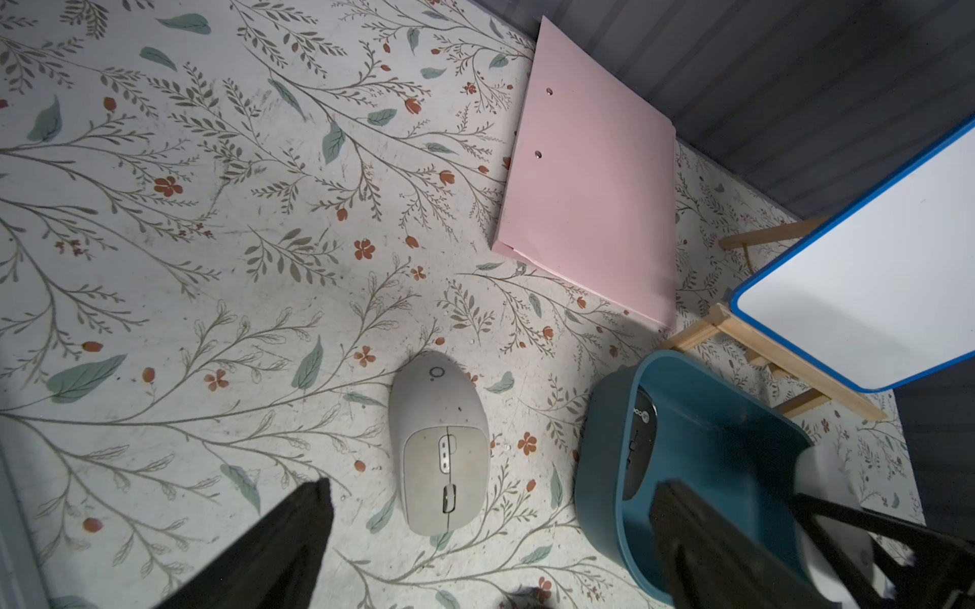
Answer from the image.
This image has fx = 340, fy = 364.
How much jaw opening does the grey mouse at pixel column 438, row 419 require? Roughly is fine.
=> A gripper closing on the grey mouse at pixel column 438, row 419 needs an opening of about 0.06 metres.
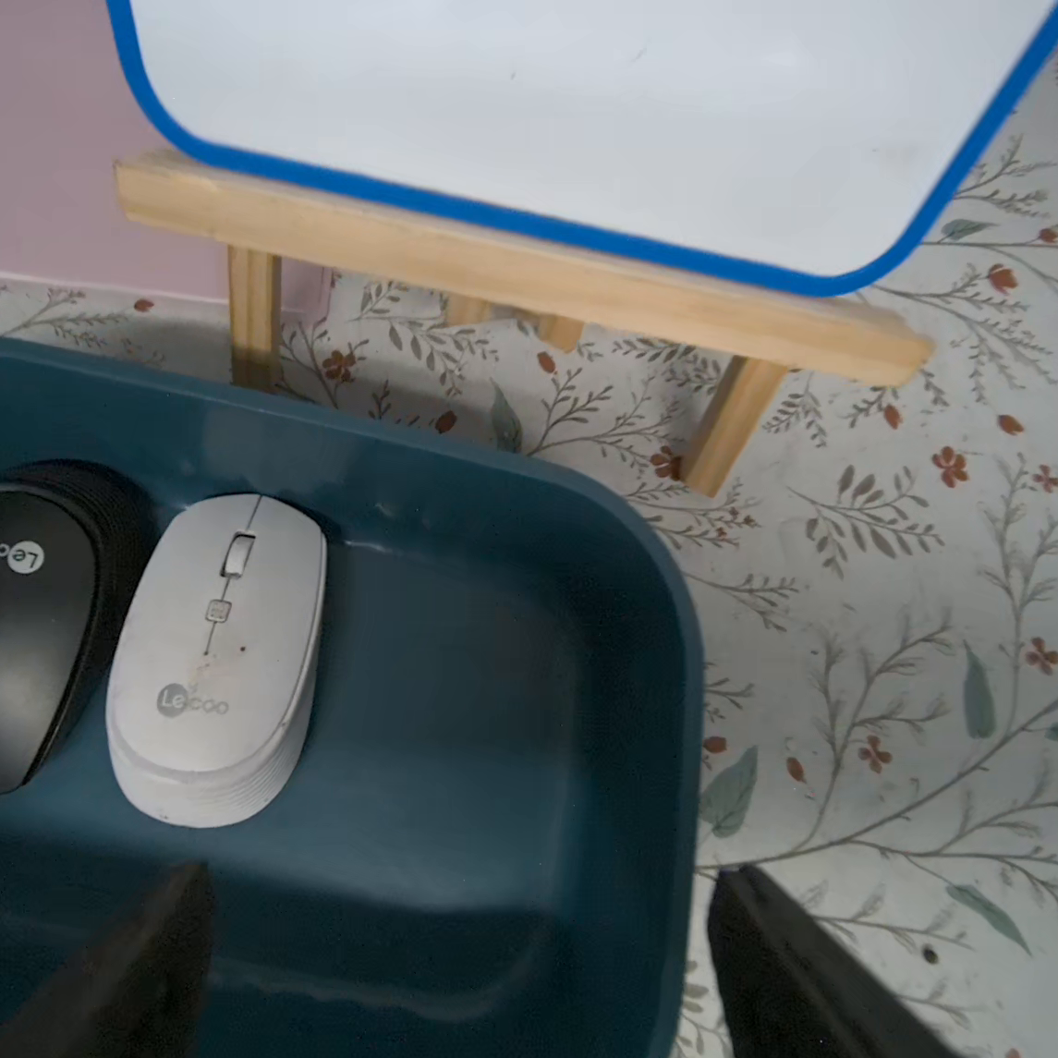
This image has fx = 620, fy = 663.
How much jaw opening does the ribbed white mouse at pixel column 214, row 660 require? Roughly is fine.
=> A gripper closing on the ribbed white mouse at pixel column 214, row 660 needs an opening of about 0.06 metres.
